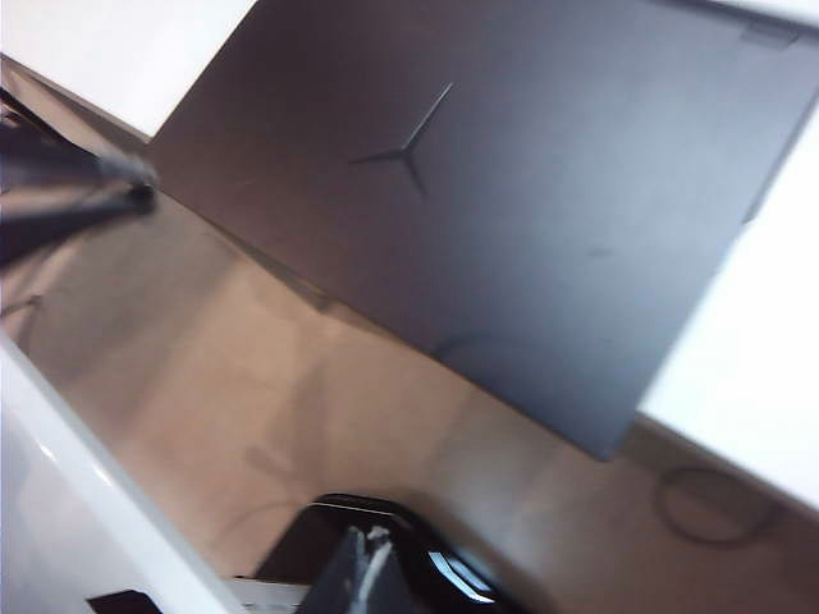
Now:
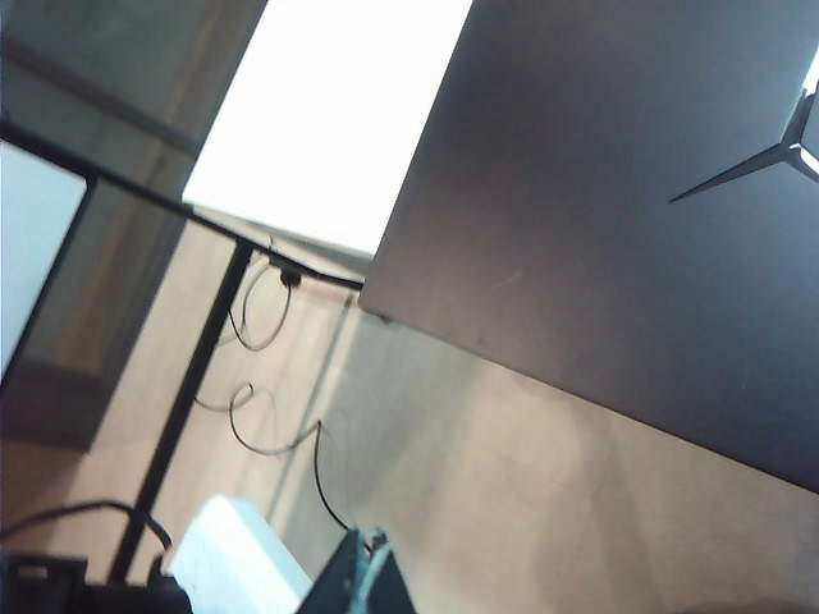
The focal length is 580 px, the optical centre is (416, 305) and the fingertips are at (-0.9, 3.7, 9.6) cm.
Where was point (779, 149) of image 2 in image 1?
[402, 152]
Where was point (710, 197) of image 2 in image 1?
[367, 168]
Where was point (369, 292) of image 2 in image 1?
[145, 159]
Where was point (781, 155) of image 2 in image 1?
[402, 155]
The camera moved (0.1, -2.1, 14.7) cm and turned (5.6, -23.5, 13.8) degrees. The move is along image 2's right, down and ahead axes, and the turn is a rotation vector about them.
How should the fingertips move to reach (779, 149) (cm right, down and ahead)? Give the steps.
In image 1: (402, 152)
Lens distortion: small
Without the rotation = (402, 152) rotated by (-5.6, 23.5, -13.8) degrees = (614, 182)
Shift in x = 614 - 779 = -165 px
Pixels from centre = 614 - 416 = 198 px
Depth = (focal length * move right - pixels from centre * move ahead) / shift = (580 * 0.1 - 198 * 14.7) / (-165) = (58 - 2910.6) / (-165) = -2852.6 / (-165) = 17.3 cm
Right of the camera = (x - centre x) * depth / focal length = (779 - 416) * 17.3 / 580 = 10.8 cm
Down from the camera = (y - centre y) * depth / focal length = (149 - 305) * 17.3 / 580 = -4.7 cm
From the fingertips = (right, down, depth) - fingertips = (10.8, -4.7, 17.3) - (-0.9, 3.7, 9.6) = (11.7, -8.4, 7.7) cm
Between the fingers? no
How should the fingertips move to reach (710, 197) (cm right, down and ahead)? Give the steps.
In image 1: (367, 168)
Lens distortion: small
Without the rotation = (367, 168) rotated by (-5.6, 23.5, -13.8) degrees = (582, 209)
Shift in x = 582 - 710 = -128 px
Pixels from centre = 582 - 416 = 166 px
Depth = (focal length * move right - pixels from centre * move ahead) / shift = (580 * 0.1 - 166 * 14.7) / (-128) = (58 - 2440.2) / (-128) = -2382.2 / (-128) = 18.6 cm
Right of the camera = (x - centre x) * depth / focal length = (710 - 416) * 18.6 / 580 = 9.4 cm
Down from the camera = (y - centre y) * depth / focal length = (197 - 305) * 18.6 / 580 = -3.5 cm
From the fingertips = (right, down, depth) - fingertips = (9.4, -3.5, 18.6) - (-0.9, 3.7, 9.6) = (10.3, -7.2, 9.0) cm
Between the fingers? no
